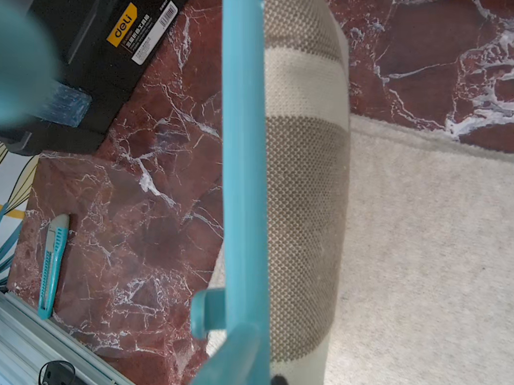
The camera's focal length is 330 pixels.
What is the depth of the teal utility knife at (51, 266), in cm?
48.7
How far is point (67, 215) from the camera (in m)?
0.510
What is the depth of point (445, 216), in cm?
30.6
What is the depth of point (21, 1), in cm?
31.4
